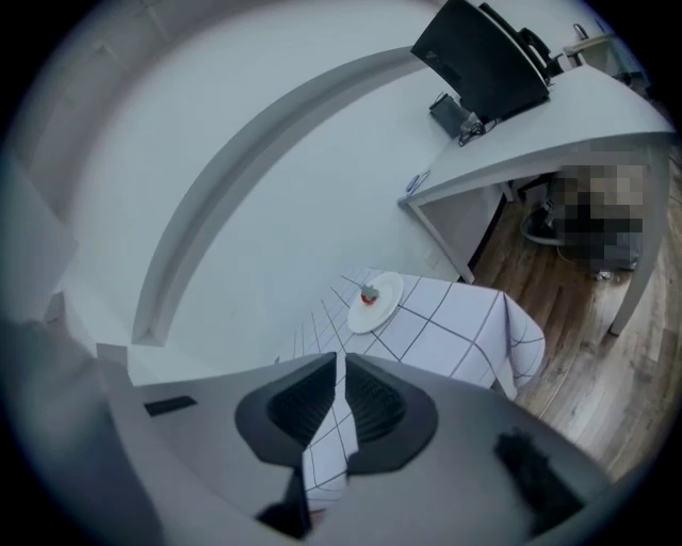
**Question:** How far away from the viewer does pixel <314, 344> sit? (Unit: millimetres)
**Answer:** 462 mm.

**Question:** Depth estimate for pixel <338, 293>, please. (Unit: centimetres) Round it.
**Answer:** 61 cm.

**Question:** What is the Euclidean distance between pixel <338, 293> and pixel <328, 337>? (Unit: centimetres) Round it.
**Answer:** 21 cm.

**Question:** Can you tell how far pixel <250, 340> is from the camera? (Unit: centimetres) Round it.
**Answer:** 75 cm.

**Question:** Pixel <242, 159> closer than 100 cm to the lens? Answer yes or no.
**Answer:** Yes.

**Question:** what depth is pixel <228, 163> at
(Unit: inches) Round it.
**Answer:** 22 in.

